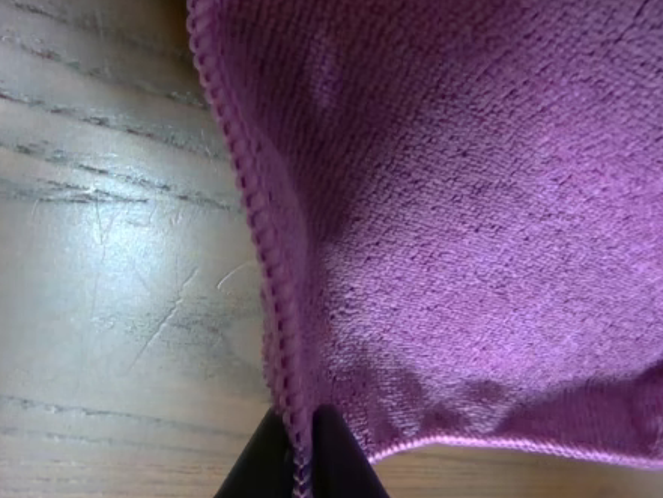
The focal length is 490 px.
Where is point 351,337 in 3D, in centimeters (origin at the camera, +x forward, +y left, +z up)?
(12.9, -0.5, -2.3)

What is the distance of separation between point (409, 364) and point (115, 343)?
3.12 inches

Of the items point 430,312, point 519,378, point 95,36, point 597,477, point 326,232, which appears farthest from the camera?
point 597,477

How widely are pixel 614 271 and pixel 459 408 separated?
2.30 inches

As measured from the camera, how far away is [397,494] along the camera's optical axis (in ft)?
0.657

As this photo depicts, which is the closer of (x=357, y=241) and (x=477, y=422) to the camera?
(x=357, y=241)

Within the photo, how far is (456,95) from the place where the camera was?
10.0 cm

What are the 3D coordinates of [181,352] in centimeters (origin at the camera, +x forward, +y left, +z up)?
(12.8, 4.0, -2.8)

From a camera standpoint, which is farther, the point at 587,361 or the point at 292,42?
the point at 587,361

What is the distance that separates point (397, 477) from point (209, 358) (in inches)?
4.09

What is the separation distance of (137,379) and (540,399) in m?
0.123

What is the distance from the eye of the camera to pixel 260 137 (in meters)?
0.094

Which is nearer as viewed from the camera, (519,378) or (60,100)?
(60,100)

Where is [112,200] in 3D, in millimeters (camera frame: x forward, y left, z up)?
(98, 45, 10)

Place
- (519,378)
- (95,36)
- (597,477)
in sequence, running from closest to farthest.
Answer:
(95,36), (519,378), (597,477)

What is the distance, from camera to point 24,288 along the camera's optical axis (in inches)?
4.15

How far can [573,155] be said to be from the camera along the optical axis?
0.113m

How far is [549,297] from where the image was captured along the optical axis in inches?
5.40

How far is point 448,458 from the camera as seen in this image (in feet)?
0.625

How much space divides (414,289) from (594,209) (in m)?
0.047

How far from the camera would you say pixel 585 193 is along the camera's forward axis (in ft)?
0.391

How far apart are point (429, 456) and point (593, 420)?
5.8cm

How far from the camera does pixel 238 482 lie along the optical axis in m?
0.062
